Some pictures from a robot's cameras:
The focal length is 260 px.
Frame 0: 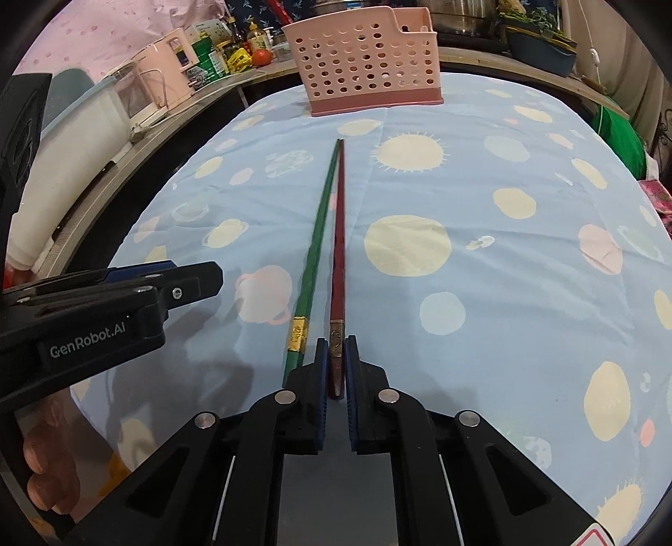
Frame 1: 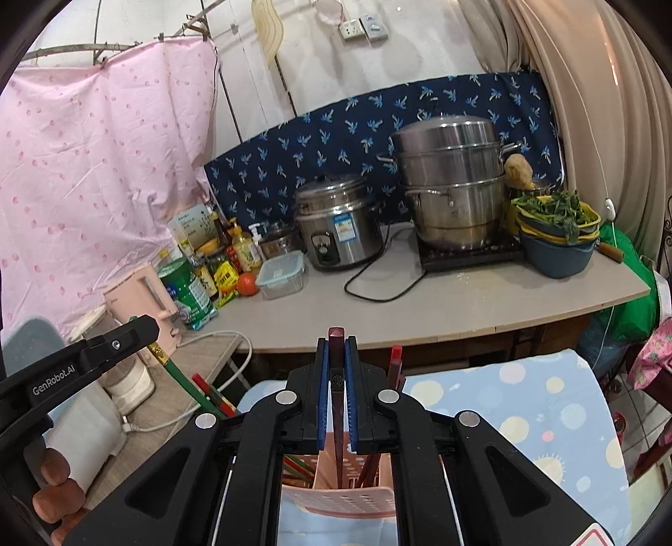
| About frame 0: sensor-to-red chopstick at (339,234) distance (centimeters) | 16.8 |
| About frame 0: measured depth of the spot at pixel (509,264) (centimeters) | 13.0 |
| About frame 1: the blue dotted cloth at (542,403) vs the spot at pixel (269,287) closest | blue dotted cloth at (542,403) |
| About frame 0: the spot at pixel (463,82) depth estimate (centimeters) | 31.7 |
